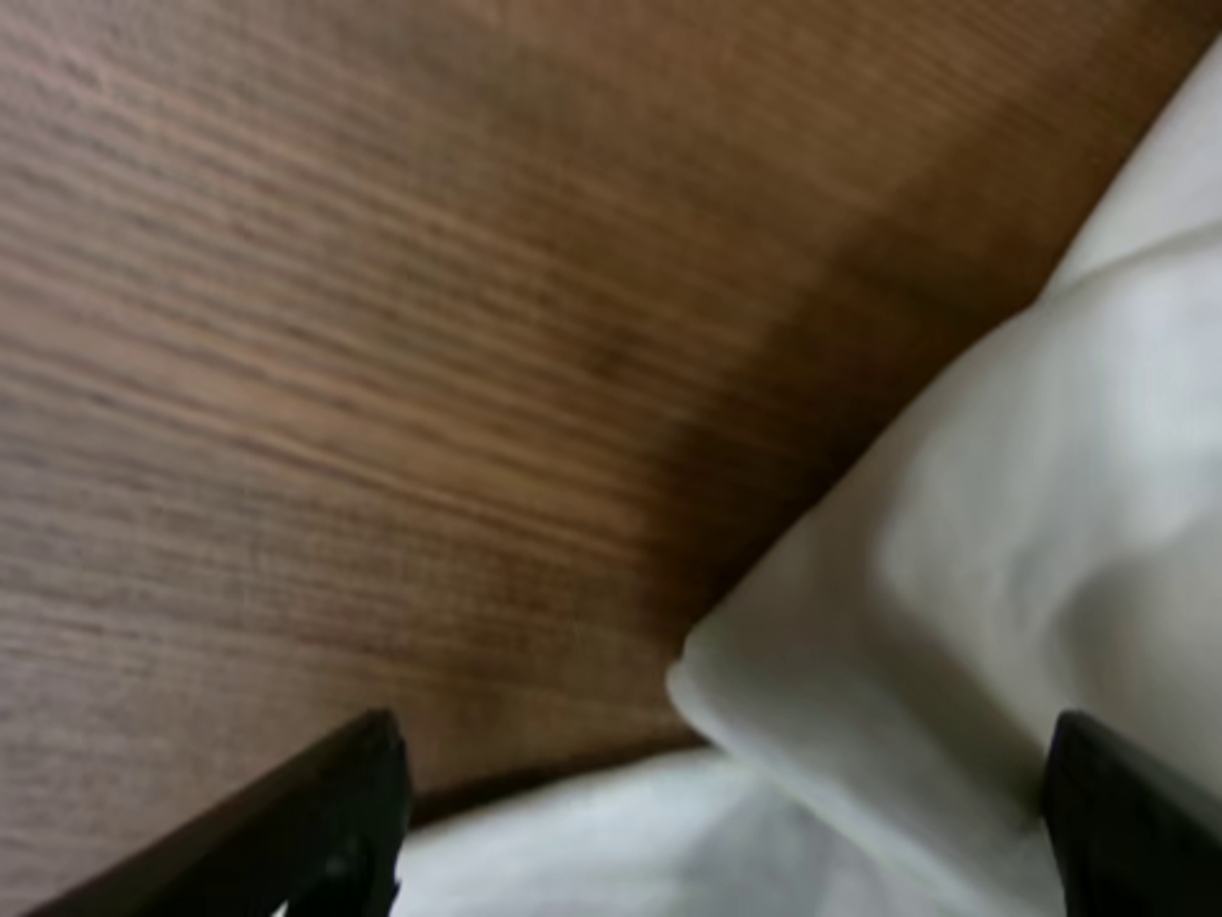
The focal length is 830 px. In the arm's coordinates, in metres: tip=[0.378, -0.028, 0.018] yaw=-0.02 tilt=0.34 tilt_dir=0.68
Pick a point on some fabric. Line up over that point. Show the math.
Fabric: pixel (1182, 526)
Going straight down, the gripper lands at: (683, 658)
Error right in the picture ≈ 0.082 m
Error up in the picture ≈ 0.014 m
Picture right, in the arm's axes = (cos(yaw), sin(yaw)) = (cos(-0.02), sin(-0.02)) = (1.000, -0.020)
Picture up, in the arm's axes = (-sin(yaw), cos(yaw)) = (0.020, 1.000)
Move = error right * picture right + error up * picture up = 0.082 * (1.000, -0.020) + 0.014 * (0.020, 1.000) = (0.082, 0.012) m
Goal = tip + move = (0.378, -0.028) + (0.082, 0.012) = (0.460, -0.016) m
Length of the move = sqrt(0.082^2 + 0.012^2) = 0.083 m
Lined up before the move (within 0.02 m)? 0.083 >= 0.02, so no
